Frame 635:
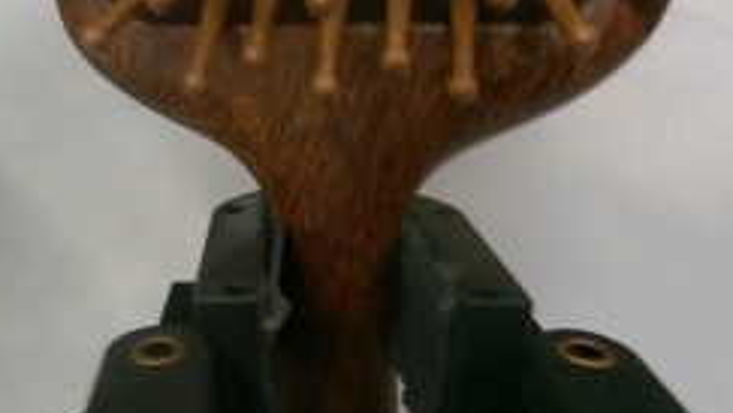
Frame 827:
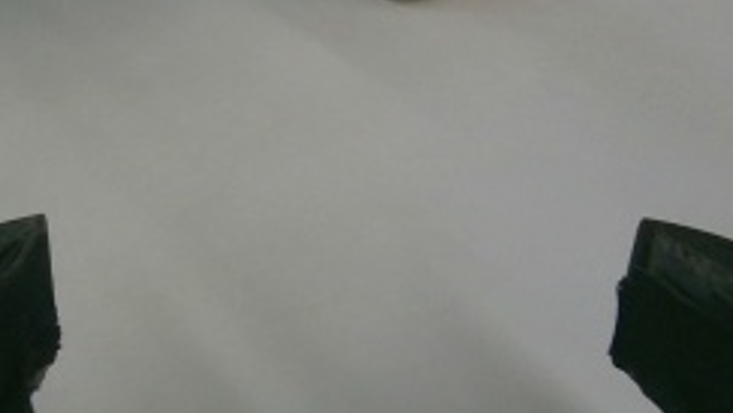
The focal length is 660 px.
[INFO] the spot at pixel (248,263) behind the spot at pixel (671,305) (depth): 11.7 centimeters
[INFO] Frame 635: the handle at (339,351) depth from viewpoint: 8.4 centimeters
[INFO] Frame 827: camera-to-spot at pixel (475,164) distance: 24.2 centimeters
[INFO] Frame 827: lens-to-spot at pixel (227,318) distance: 18.8 centimeters
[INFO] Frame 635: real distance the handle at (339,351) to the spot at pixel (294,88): 3.3 centimeters
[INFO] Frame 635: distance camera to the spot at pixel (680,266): 23.6 centimeters
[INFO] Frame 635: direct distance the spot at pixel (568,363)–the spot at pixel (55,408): 16.8 centimeters
